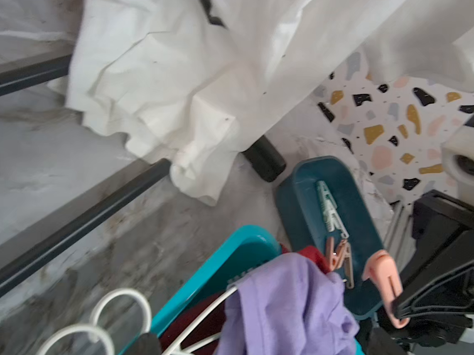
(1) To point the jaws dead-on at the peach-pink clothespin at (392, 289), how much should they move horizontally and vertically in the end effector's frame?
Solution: 9.7 cm right, 7.3 cm down
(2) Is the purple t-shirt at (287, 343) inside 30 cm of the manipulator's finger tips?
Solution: yes
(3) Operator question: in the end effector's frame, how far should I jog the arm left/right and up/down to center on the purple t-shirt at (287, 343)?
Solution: 2.0 cm right, 13.8 cm down
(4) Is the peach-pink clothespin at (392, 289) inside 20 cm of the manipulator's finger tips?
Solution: yes
